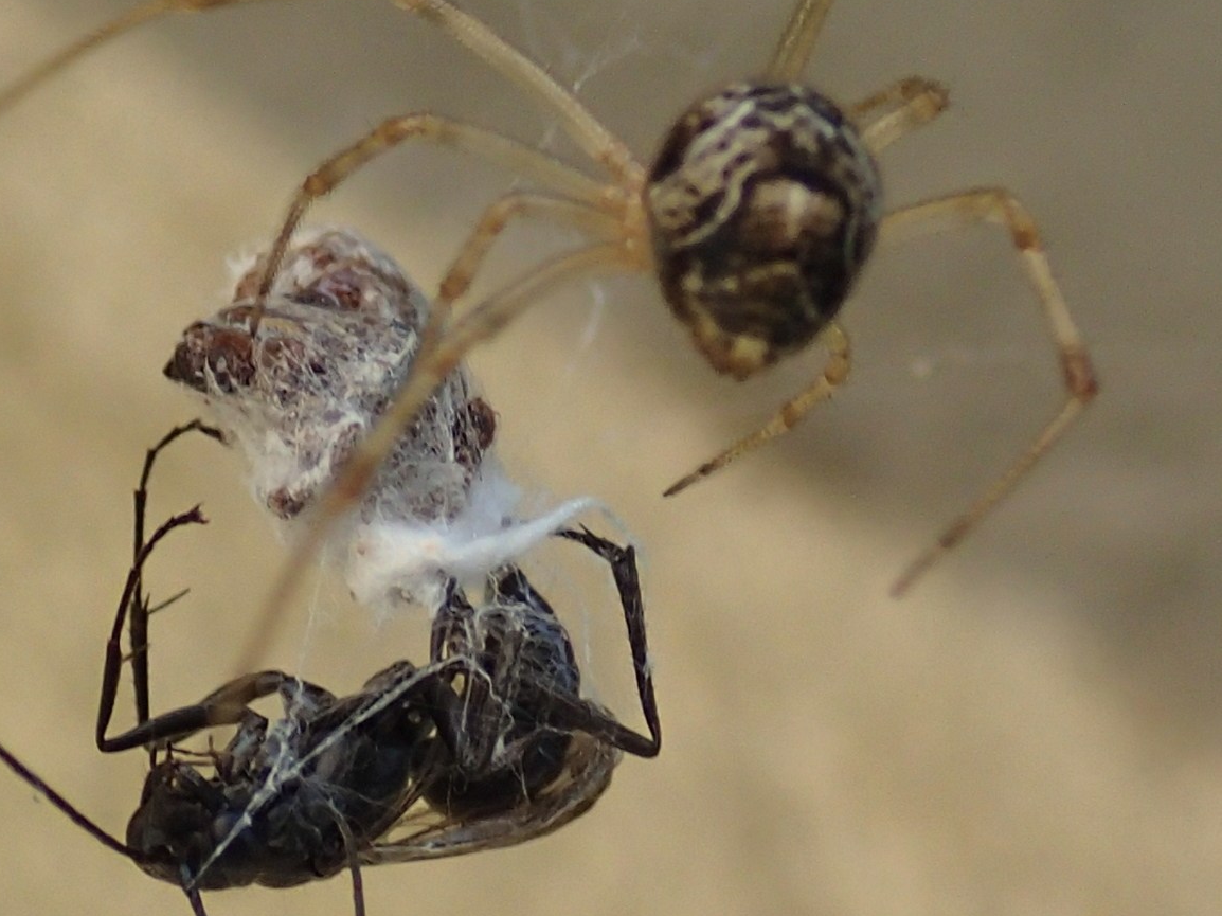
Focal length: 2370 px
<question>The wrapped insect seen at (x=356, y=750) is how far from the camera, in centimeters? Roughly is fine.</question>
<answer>Around 4 centimeters.</answer>
